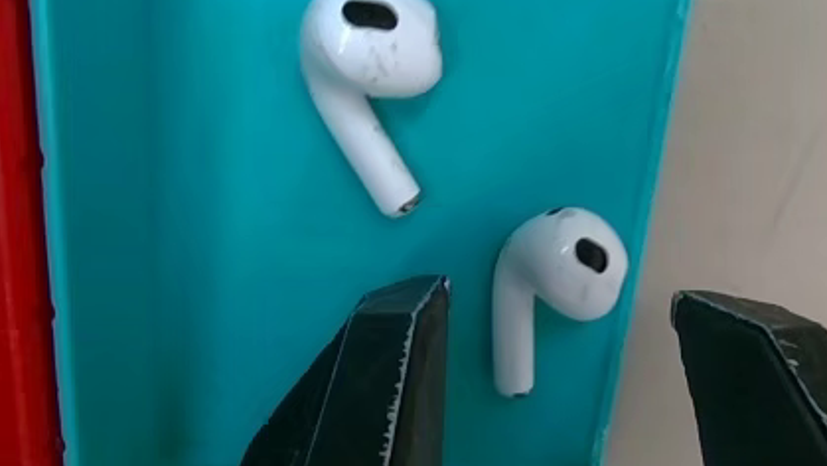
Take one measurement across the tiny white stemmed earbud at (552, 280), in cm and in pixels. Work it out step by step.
Real size ≈ 2.4 cm
Opposite edges: (492, 341), (609, 224)
Size in the image = √((609 - 492)² + (341 - 224)²) = 165 px
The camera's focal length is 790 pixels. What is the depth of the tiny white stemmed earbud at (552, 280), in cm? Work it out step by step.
Depth = focal length × real size / size in the image = 790 × 2.4 / 165 = 11.5 cm
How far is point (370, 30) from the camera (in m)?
0.096
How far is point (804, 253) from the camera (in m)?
0.122
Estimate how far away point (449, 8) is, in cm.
10.4
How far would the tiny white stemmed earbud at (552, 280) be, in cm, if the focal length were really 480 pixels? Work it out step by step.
Depth = focal length × real size / size in the image = 480 × 2.4 / 165 = 7.0 cm
